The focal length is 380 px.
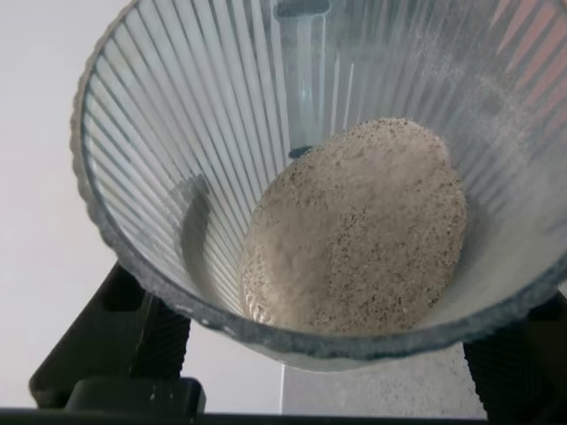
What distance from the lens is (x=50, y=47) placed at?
1.531ft

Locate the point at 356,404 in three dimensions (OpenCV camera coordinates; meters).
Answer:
(0.096, 0.249, 0.495)

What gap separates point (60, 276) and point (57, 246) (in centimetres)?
4.6

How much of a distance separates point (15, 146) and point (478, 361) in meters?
0.561

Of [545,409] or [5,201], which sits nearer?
[545,409]

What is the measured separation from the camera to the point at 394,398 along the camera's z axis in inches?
15.85

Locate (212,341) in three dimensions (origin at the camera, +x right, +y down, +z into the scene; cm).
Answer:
(-12.5, 22.7, 67.3)

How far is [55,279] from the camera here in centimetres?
54.3

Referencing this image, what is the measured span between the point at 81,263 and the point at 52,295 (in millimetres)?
62

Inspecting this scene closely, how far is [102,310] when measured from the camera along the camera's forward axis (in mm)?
78

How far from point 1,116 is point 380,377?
548mm

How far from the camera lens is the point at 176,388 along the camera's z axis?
0.202 ft

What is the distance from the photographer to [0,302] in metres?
0.530

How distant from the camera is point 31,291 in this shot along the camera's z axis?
1.765 feet

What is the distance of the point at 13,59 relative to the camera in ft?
1.506

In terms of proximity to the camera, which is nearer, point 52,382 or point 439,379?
point 52,382
